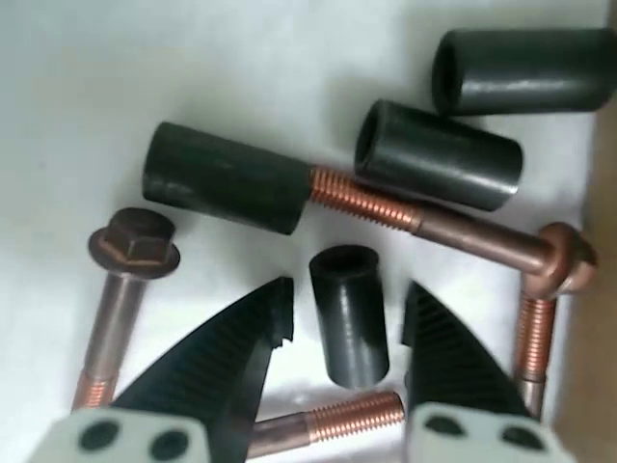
Input: Report the point-to-point distance between the short black cylindrical sleeve at [349, 333] and the spot at [338, 232].
A: 1.0 inches
B: 0.3 inches
C: 2.0 inches
D: 0.5 inches
Output: A
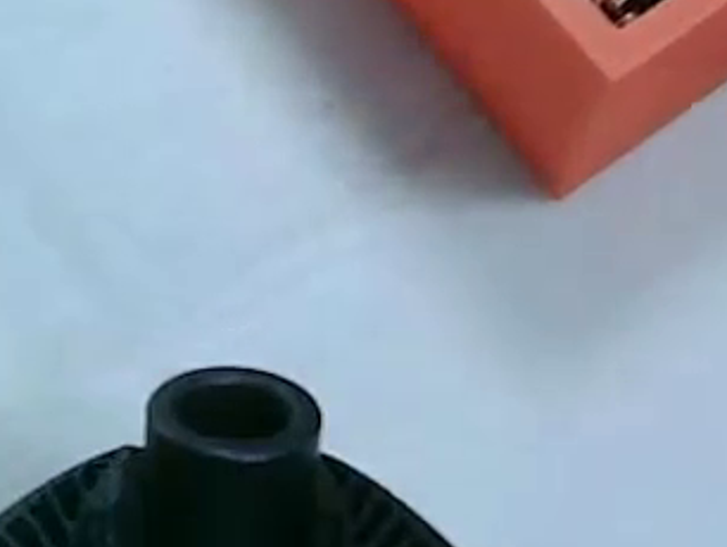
Input: Report the point-to-point distance between the spot at [343, 103] and the black cylindrical sleeve at [231, 500].
A: 2.5 inches
B: 4.0 inches
C: 1.5 inches
Output: B
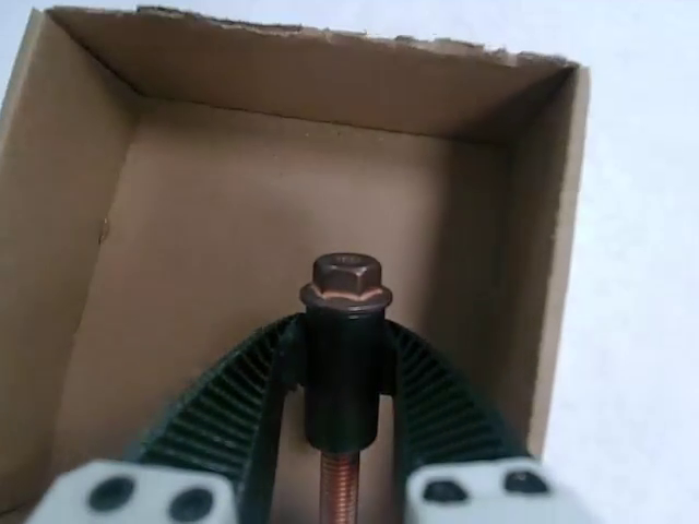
Input: Report the point-to-point distance between the copper bolt at [346, 282] and the spot at [531, 178].
A: 5.9 inches
B: 2.7 inches
Output: B
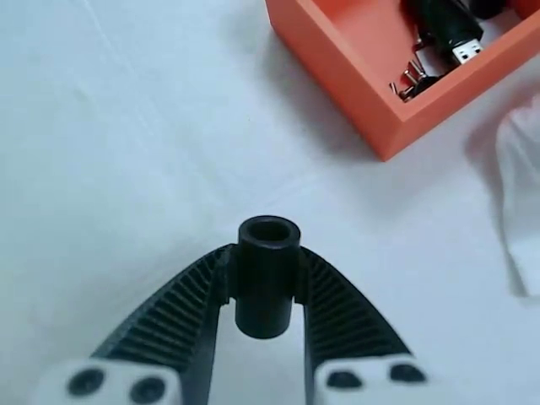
Input: Report the point-to-point distance between the orange tray at [337, 83] and the black sleeve at [267, 294].
A: 4.2 inches
B: 6.5 inches
Output: A
